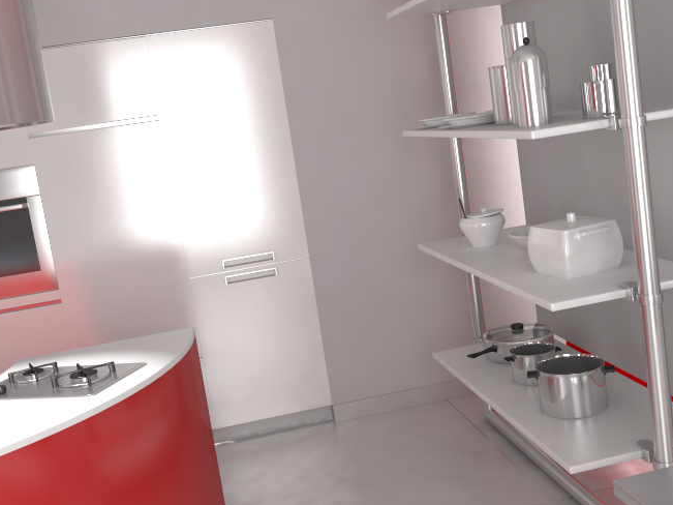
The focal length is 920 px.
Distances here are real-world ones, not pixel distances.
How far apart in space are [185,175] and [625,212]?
82.5 inches

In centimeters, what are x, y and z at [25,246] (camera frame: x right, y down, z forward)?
(-145, -3, 433)

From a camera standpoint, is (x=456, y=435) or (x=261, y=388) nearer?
(x=456, y=435)

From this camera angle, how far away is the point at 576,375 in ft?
10.2

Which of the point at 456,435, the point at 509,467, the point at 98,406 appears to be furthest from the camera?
the point at 456,435

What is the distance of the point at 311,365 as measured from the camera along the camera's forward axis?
465 cm

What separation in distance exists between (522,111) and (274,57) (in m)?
1.89

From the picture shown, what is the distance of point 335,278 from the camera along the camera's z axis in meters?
4.62

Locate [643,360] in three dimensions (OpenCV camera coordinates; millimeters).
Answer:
(1153, 406, 3411)

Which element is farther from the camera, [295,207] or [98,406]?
[295,207]

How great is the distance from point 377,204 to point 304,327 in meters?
0.72

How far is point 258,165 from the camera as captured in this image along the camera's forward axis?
447 cm

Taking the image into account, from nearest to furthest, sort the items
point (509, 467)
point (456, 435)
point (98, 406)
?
point (98, 406), point (509, 467), point (456, 435)

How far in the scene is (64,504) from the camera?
2.41m

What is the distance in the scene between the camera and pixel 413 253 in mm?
4672

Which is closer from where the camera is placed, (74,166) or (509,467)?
(509,467)

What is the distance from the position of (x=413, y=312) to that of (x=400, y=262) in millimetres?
269

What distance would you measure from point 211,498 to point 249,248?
1.66m

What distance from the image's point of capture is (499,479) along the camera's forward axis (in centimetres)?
372

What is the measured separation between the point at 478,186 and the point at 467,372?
1.21m

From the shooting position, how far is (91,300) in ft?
14.5

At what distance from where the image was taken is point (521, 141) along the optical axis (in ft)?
13.9

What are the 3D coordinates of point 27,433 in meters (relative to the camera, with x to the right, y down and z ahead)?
(-0.78, 0.46, 2.36)
